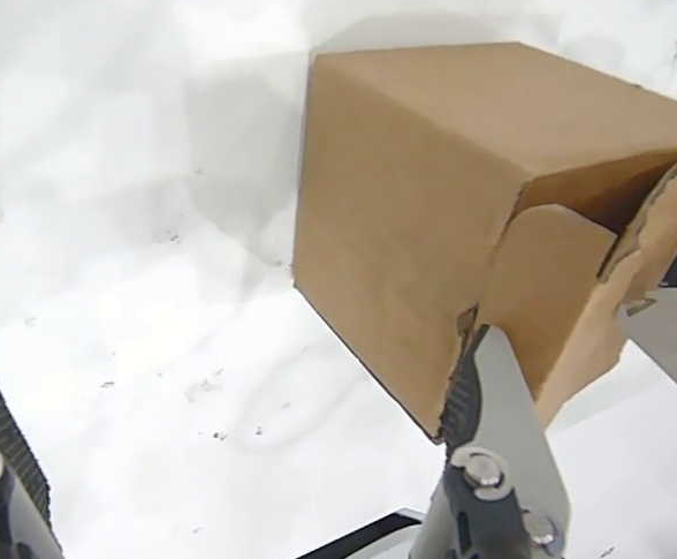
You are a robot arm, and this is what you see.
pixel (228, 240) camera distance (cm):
18.5
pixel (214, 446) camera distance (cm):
24.4
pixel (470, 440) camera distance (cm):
9.8
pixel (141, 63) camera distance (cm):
14.1
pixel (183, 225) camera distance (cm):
17.4
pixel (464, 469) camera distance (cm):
9.0
